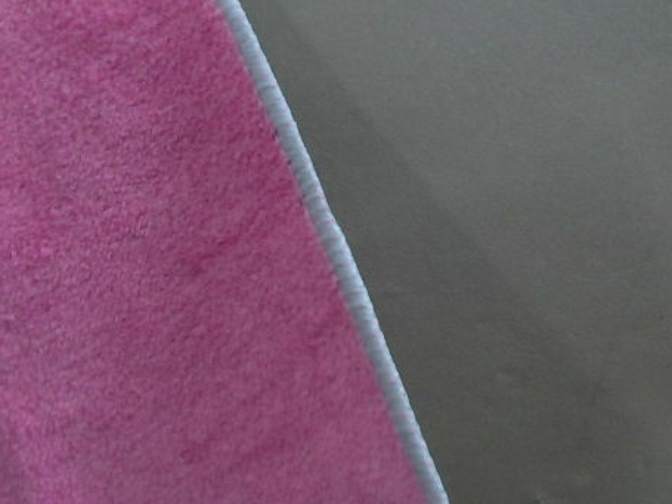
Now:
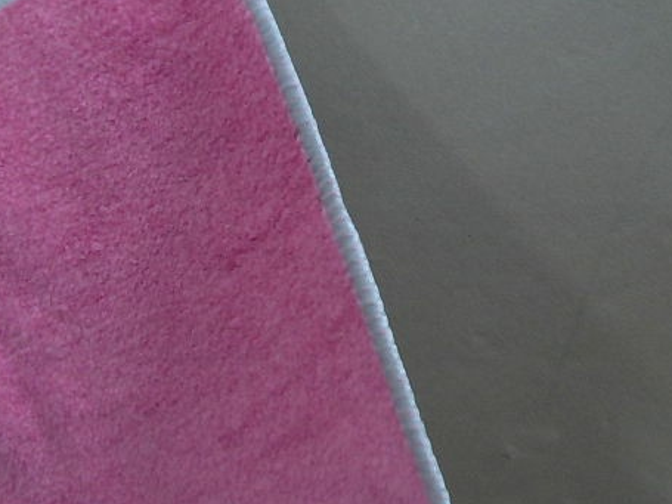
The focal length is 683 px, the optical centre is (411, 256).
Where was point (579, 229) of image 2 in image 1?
[610, 258]
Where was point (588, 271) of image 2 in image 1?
[620, 302]
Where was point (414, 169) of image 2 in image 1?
[432, 194]
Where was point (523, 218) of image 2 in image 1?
[550, 245]
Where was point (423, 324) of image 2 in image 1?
[443, 360]
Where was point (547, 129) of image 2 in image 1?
[574, 151]
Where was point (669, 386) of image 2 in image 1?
out of view
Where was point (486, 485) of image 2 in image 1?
out of view
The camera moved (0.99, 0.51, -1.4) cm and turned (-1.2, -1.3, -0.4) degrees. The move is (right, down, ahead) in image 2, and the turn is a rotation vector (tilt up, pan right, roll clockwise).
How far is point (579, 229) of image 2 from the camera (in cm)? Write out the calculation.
Match in image 1: (610, 258)
Lens distortion: small
Without the rotation = (610, 258) rotated by (1.2, 1.3, 0.4) degrees = (627, 245)
Disparity in x = 627 - 579 = 48 px
Pixels from centre = 627 - 411 = 216 px
Depth = (focal length * move right - pixels from centre * move ahead) / disparity = (683 * 0.99 - 216 * (-1.4)) / 48 = (676.17 - (-302.4)) / 48 = 978.57 / 48 = 20.4 cm
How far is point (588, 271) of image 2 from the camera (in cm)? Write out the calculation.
Match in image 1: (620, 302)
Lens distortion: small
Without the rotation = (620, 302) rotated by (1.2, 1.3, 0.4) degrees = (637, 289)
Disparity in x = 637 - 588 = 49 px
Pixels from centre = 637 - 411 = 226 px
Depth = (focal length * move right - pixels from centre * move ahead) / disparity = (683 * 0.99 - 226 * (-1.4)) / 49 = (676.17 - (-316.4)) / 49 = 992.57 / 49 = 20.3 cm
